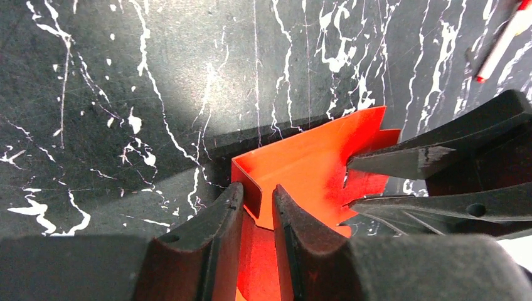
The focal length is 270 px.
Gripper's leading side when heading for the red-capped white pen at 499,47, camera view: right or left?
(A) right (B) left
Answer: (A) right
To reach the red-capped white pen at 499,47 from the image centre, should the gripper move away from or towards the image's right edge?
(A) towards (B) away from
Answer: (A) towards
